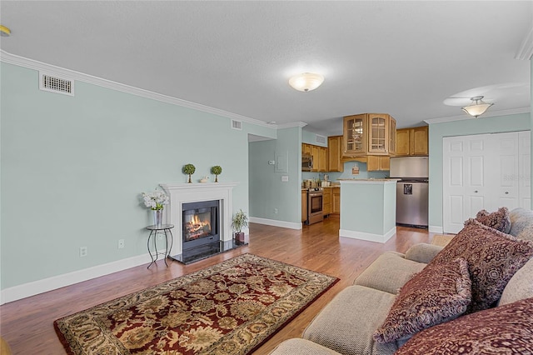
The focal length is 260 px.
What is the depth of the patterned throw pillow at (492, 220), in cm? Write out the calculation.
Edges: (475, 220), (510, 220)
Real span ≈ 24.8 cm
Span in pixels = 510 - 475 = 35 px
Depth = focal length · real span / span in pixels = 260 · 24.8 / 35 = 184.2 cm
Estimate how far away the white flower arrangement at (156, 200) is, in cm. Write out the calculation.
Edges: (141, 199), (168, 199)
Real span ≈ 38.1 cm
Span in pixels = 168 - 141 = 27 px
Depth = focal length · real span / span in pixels = 260 · 38.1 / 27 = 366.9 cm
